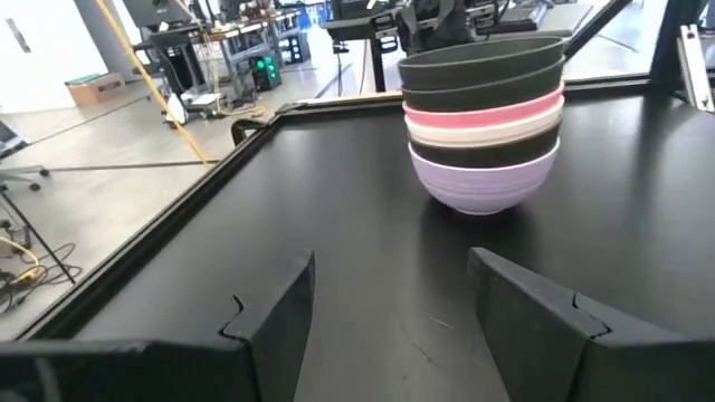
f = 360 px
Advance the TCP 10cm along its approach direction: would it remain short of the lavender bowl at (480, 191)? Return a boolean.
True
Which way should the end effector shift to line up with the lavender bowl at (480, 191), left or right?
Right
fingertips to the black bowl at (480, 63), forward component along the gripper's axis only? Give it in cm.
21cm
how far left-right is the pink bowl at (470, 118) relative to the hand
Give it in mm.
Right 83mm
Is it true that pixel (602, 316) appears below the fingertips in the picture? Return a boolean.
True
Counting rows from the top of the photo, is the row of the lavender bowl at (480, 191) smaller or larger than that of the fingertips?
Smaller
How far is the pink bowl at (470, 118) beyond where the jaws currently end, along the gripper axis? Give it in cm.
22cm
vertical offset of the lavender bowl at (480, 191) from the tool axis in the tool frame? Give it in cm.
Down 5cm
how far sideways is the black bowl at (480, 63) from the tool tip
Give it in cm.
Right 8cm
